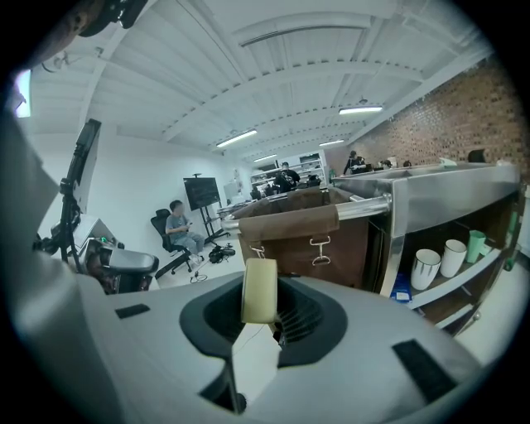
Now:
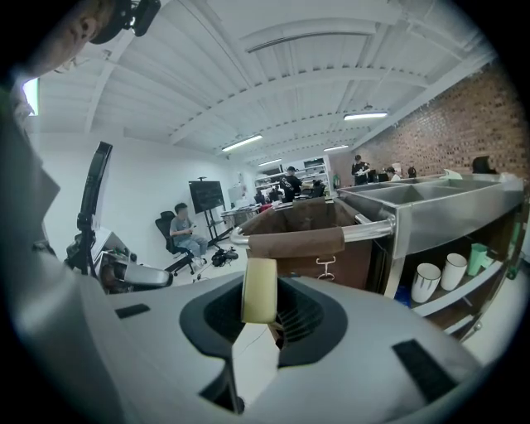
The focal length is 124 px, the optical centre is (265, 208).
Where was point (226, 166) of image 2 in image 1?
[221, 162]
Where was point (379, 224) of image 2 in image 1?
[375, 201]
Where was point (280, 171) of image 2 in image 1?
[275, 166]
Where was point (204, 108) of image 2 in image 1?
[198, 104]
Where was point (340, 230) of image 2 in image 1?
[334, 208]
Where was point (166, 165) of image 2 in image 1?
[161, 162]
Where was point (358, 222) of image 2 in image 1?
[353, 201]
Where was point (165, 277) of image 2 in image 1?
[150, 261]
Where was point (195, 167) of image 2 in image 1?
[189, 164]
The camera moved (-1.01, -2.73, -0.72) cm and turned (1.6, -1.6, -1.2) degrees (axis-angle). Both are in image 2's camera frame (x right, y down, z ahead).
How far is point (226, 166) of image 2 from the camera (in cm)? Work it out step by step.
Match in image 1: (221, 162)
Lens distortion: small
Corrected for the turn = (221, 162) rotated by (-1.6, 1.6, 1.2) degrees = (226, 165)
Shift in y = 165 − 166 = -1 px, too small to triangulate
Depth by eye ≈ 436.6 cm
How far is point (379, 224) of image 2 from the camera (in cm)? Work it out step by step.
Match in image 1: (375, 201)
Lens distortion: too large to triangulate
Depth by eye ≈ 14.7 cm
